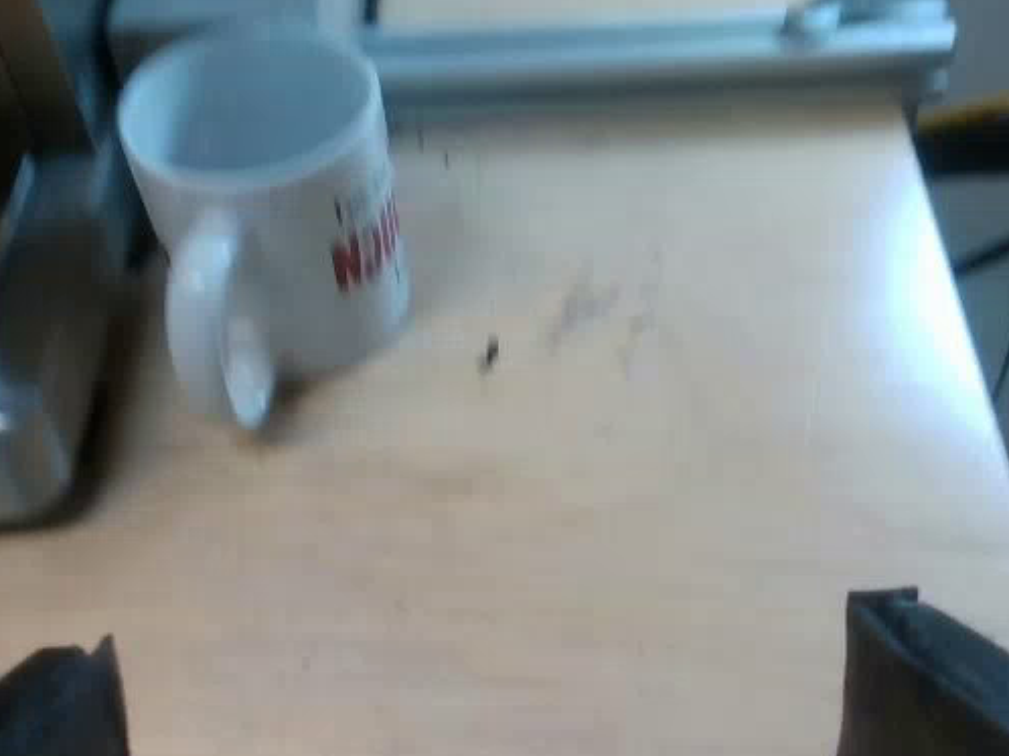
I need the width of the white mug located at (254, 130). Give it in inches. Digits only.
2.9
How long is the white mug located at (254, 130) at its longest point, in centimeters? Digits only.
11.6
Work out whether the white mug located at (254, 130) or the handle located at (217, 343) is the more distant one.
white mug
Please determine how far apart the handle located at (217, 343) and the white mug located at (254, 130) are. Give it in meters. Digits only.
0.105
